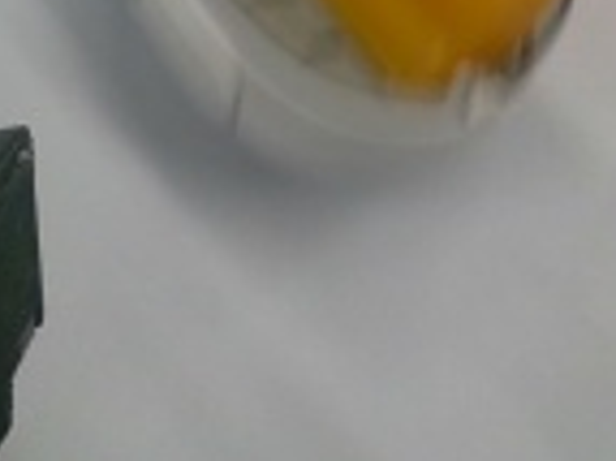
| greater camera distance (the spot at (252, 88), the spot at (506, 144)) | The spot at (506, 144) |
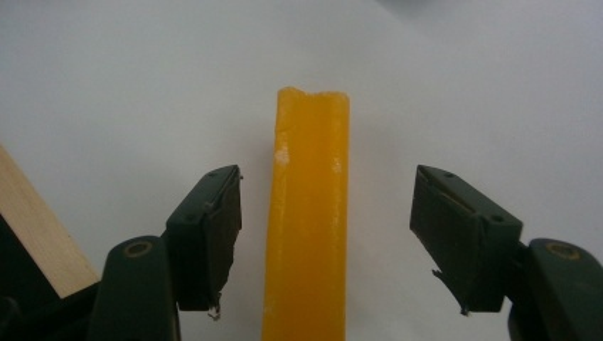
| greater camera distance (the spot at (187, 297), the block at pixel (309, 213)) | The block at pixel (309, 213) |
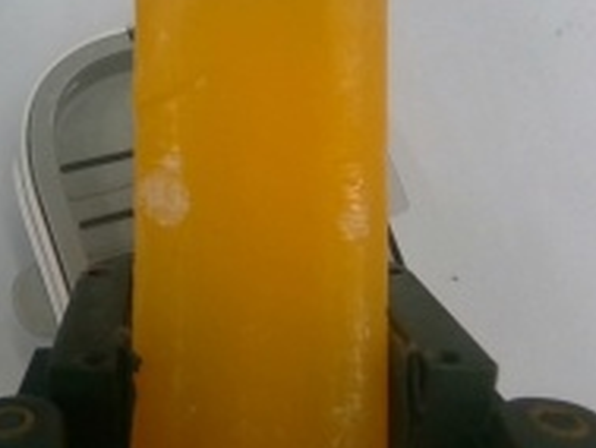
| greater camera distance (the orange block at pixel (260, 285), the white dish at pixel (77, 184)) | The white dish |
